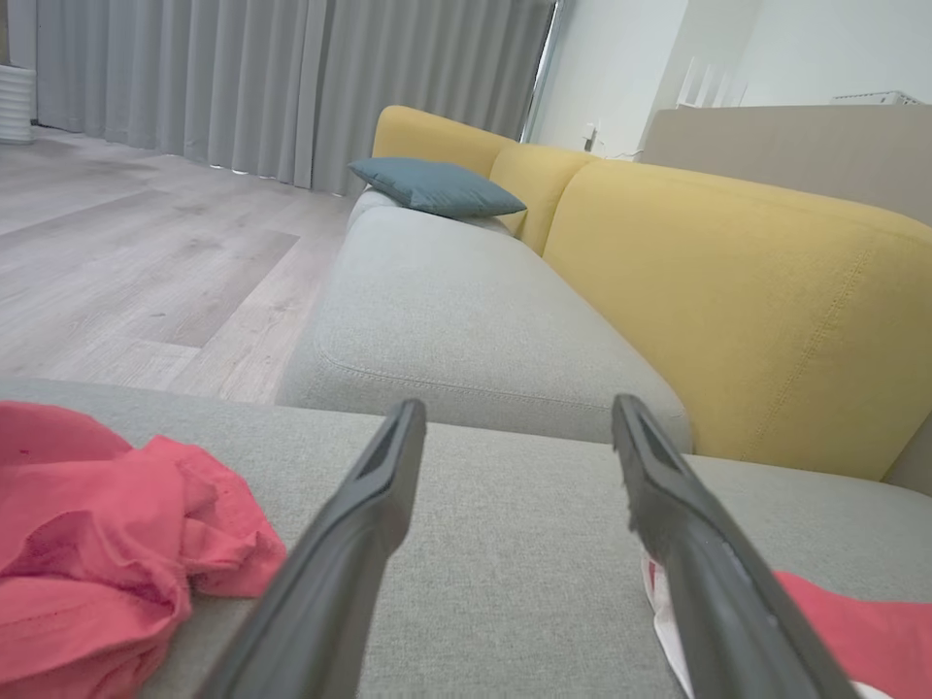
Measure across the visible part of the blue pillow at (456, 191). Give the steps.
Actual span ≈ 63.6 cm
Opposite edges: (351, 170), (525, 205)
Span in pixels = √((525 − 351)² + (205 − 170)²) = 177 px
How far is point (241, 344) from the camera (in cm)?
115.3
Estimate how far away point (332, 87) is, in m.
3.097
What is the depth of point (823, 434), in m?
0.653
